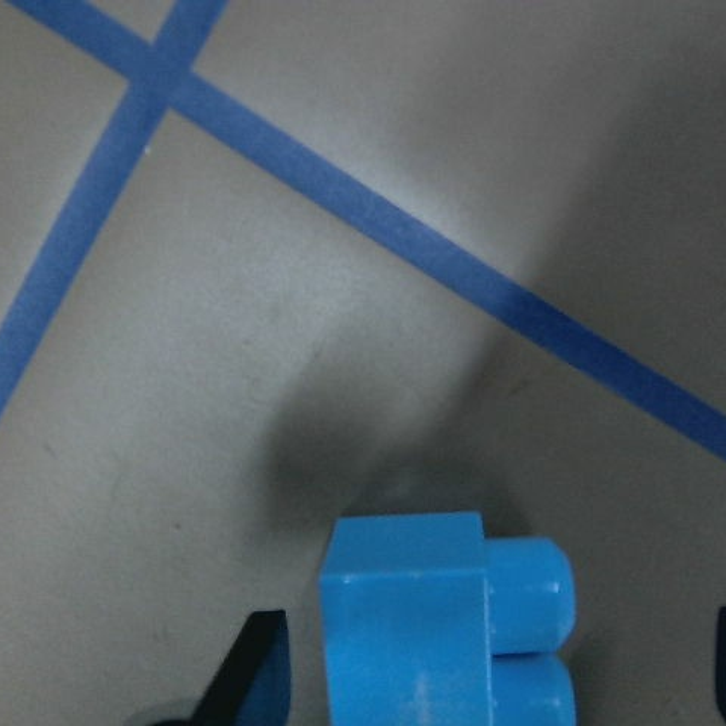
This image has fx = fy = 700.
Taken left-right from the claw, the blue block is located 14 millimeters to the left.
